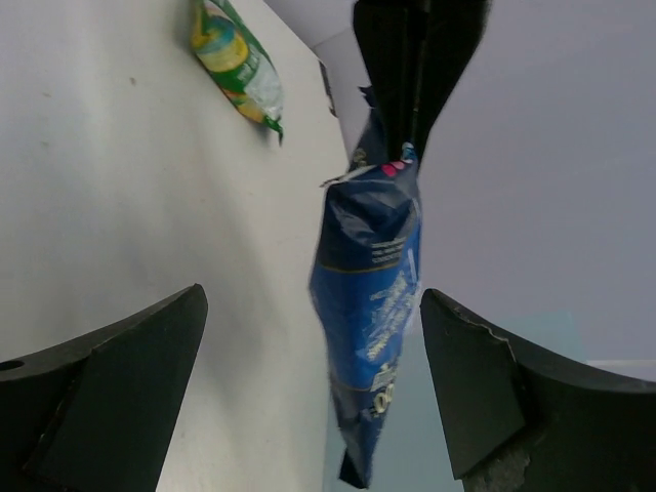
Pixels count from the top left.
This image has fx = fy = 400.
Q1. Which of the spot at [85, 89] and the spot at [19, 96] is the camera farther from?
A1. the spot at [85, 89]

Q2. Which of the spot at [319, 441] and the spot at [608, 117] is the camera farther from?
A2. the spot at [608, 117]

Q3. Which of the spot at [274, 155] and the spot at [150, 404] is the camera farther from?
A3. the spot at [274, 155]

Q4. Depth of the spot at [625, 126] from the viewer? Round it.
A4. Its depth is about 0.60 metres.

Q5. I want to know how far the spot at [150, 404] is from the spot at [608, 117]. Round it.
A5. roughly 0.74 metres

